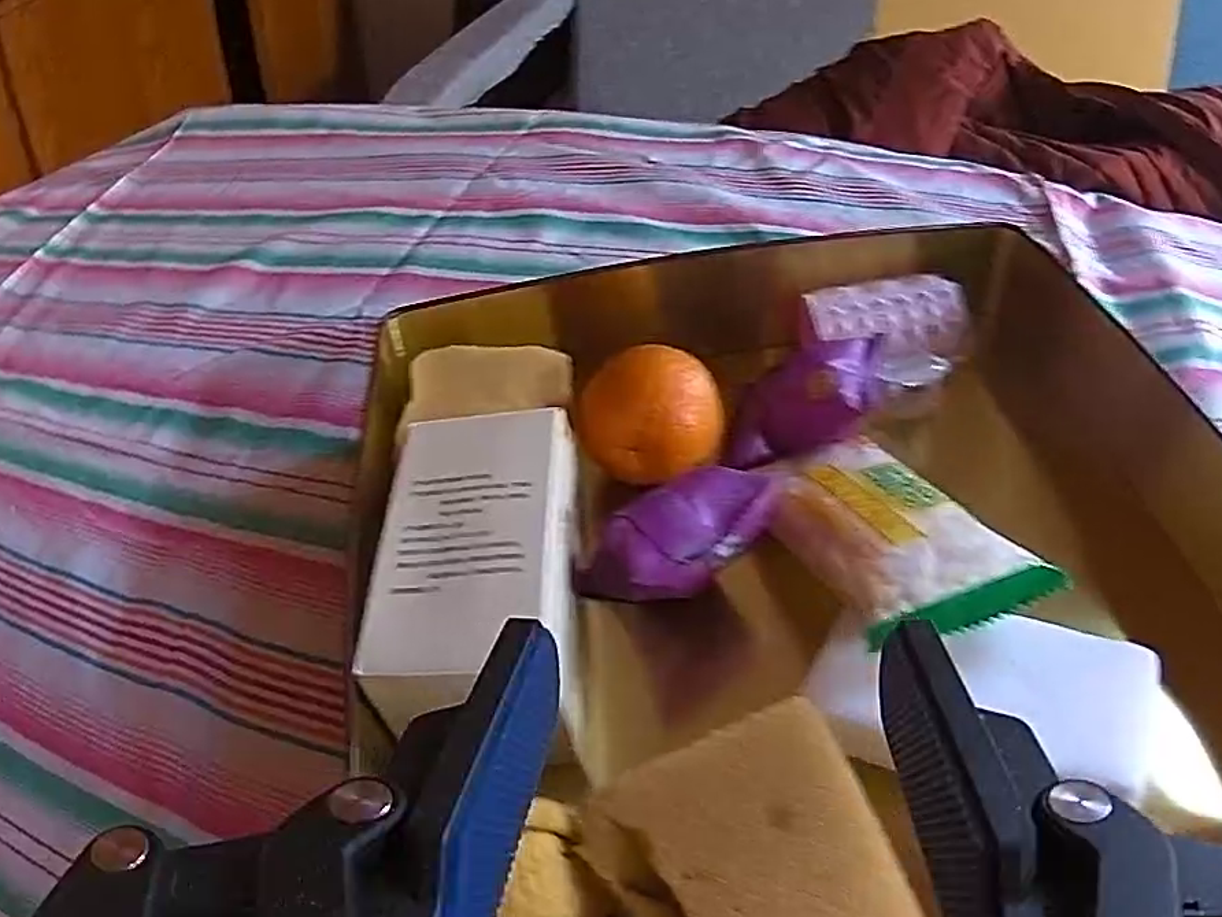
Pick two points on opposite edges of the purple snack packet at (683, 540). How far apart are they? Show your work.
True size ≈ 3.2 cm
Edge pixels: (650, 490), (710, 581)
Size in the image = √((710 − 650)² + (581 − 490)²) = 109 px
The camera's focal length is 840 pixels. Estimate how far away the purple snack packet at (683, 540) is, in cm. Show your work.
Depth = focal length × true size / size in the image = 840 × 3.2 / 109 = 24.7 cm
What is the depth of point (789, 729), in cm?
18.0
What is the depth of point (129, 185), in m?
0.526
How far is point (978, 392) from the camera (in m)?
0.346
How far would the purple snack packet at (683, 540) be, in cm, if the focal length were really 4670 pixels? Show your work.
Depth = focal length × true size / size in the image = 4670 × 3.2 / 109 = 137.1 cm
